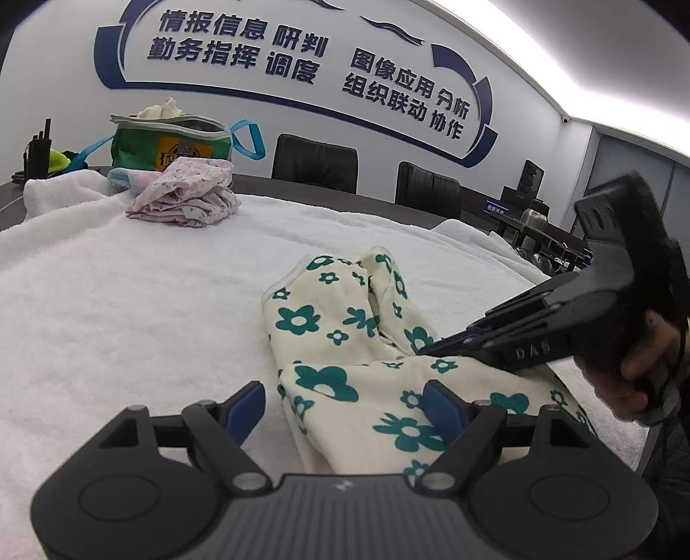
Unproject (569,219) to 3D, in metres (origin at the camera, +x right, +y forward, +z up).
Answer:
(3.077, 3.499, 1.282)

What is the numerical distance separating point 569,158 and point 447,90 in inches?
86.30

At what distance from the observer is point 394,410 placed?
0.138m

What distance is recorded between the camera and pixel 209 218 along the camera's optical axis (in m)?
0.388

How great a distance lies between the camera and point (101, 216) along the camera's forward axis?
1.022 feet

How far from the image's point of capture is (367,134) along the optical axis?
251.0cm

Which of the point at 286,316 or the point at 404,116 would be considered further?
the point at 404,116

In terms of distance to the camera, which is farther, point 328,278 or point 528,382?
point 328,278

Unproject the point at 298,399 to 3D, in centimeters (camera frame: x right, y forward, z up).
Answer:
(-2.0, 13.4, -3.8)

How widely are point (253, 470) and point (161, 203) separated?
0.400 metres

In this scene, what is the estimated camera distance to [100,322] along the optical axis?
0.173 m

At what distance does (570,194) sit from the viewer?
335.6 centimetres

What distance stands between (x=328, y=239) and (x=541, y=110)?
172.48 inches

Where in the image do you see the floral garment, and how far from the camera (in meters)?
(345, 345), 0.178 meters

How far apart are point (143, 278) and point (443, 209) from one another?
1.854 meters

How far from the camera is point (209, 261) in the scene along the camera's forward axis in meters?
0.298

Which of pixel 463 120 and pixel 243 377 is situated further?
pixel 463 120

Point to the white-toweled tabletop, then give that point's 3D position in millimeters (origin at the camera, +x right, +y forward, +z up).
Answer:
(130, 310), at (-157, 196, 1)

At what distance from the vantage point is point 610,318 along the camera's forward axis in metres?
0.115
